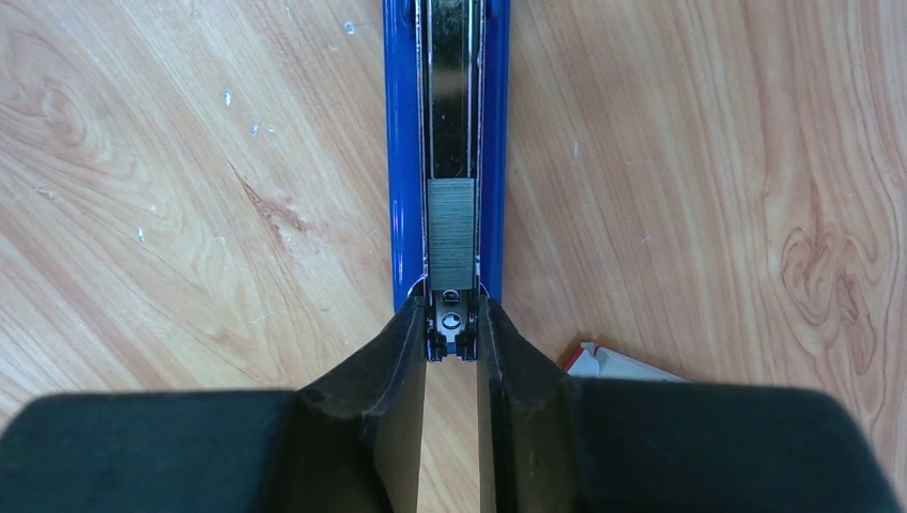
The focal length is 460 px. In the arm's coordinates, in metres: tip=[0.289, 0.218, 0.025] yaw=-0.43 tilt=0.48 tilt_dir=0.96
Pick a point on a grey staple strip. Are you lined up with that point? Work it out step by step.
Grey staple strip: at (451, 191)
Spot straight below the gripper: (430, 309)
Offset right in the picture ≈ 0.007 m
Offset up in the picture ≈ 0.043 m
Picture right, in the arm's axes = (cos(yaw), sin(yaw)) = (cos(-0.43), sin(-0.43)) = (0.909, -0.417)
Picture up, in the arm's axes = (-sin(yaw), cos(yaw)) = (0.417, 0.909)
Move = offset right × picture right + offset up × picture up = 0.007 × (0.909, -0.417) + 0.043 × (0.417, 0.909) = (0.024, 0.036) m
New position = tip + move = (0.289, 0.218) + (0.024, 0.036) = (0.313, 0.254) m
Length of the move = √(0.024² + 0.036²) = 0.043 m
Lined up (within 0.02 m)? 0.043 ≥ 0.02, so no
